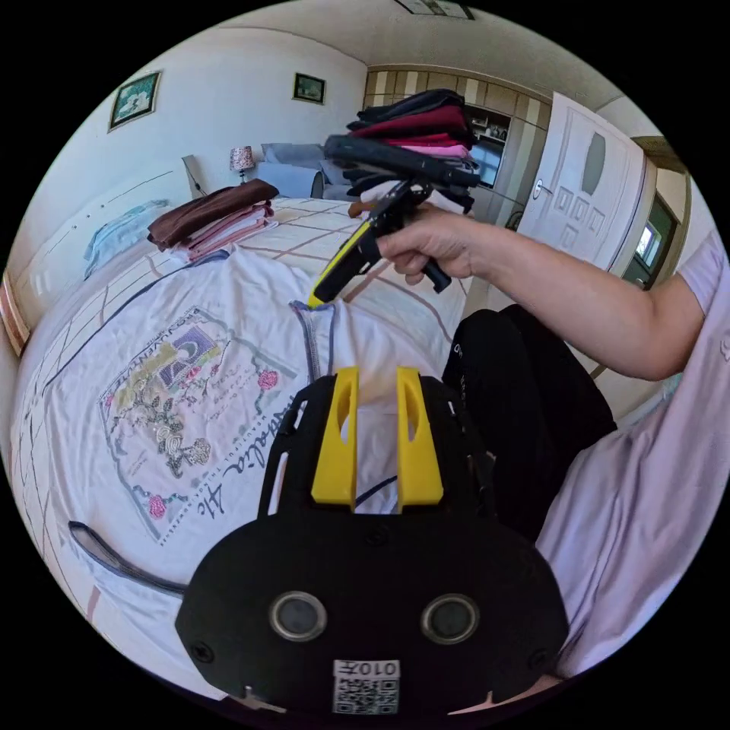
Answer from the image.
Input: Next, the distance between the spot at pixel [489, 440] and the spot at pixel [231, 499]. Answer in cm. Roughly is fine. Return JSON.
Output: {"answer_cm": 28}
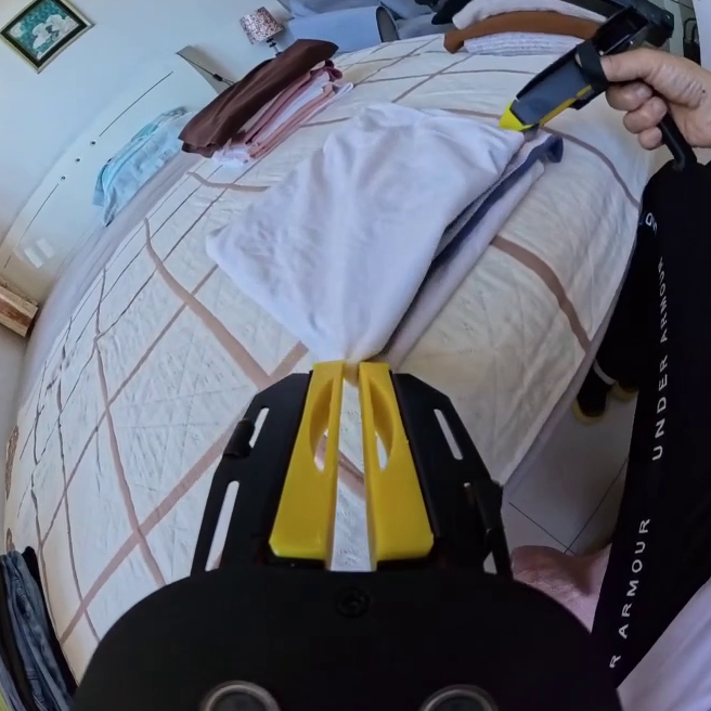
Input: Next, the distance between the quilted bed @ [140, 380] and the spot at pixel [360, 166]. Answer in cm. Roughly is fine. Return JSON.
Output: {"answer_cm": 32}
